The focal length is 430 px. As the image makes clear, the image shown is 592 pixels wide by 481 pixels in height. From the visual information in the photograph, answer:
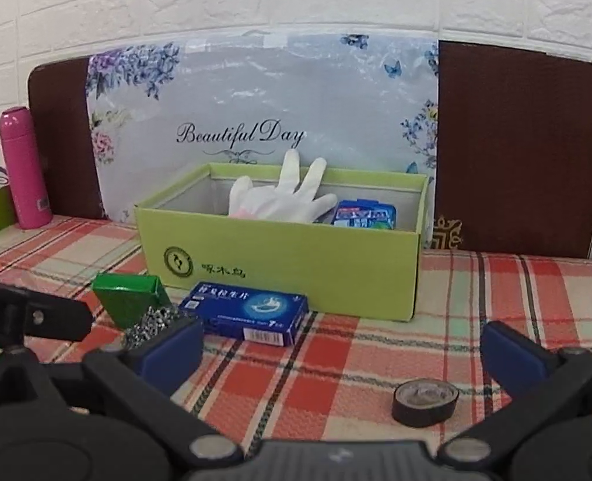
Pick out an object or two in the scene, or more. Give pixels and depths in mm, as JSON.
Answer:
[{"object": "dark tape roll", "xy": [425, 401], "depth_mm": 267}]

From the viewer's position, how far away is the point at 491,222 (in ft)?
1.559

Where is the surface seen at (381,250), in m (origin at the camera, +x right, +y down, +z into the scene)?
(0.068, 0.008, 0.346)

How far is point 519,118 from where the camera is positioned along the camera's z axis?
0.420 metres

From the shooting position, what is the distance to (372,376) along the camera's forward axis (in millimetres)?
317

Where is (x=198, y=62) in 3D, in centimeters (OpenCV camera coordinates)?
(-12.6, -21.8, 49.9)

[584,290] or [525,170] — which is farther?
[525,170]

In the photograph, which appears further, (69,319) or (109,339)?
(109,339)

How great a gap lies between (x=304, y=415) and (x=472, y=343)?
0.157 meters

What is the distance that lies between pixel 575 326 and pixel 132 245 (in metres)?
0.517

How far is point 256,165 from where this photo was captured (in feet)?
1.728

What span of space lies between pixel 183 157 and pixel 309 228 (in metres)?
0.273

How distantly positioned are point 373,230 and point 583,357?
0.873 ft

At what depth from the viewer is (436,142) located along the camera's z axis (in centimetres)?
45.9

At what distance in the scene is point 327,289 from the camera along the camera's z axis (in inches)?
14.96

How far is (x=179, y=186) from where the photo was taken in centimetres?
48.5

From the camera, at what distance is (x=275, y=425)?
0.277 meters

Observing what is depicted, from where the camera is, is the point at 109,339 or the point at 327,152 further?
the point at 327,152
